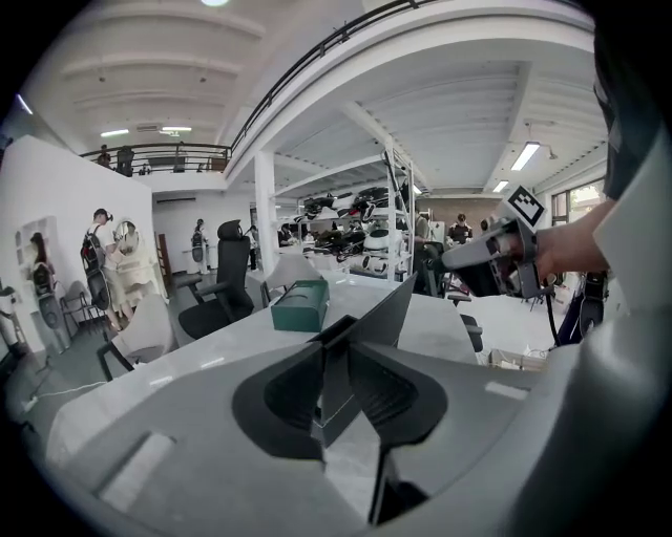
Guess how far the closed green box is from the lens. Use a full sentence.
The closed green box appears at a camera distance of 44 centimeters.
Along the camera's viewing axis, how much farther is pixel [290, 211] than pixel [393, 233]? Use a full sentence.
Along the optical axis, pixel [290, 211] is offset behind pixel [393, 233] by 500 centimeters.
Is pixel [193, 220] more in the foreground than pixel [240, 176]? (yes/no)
no
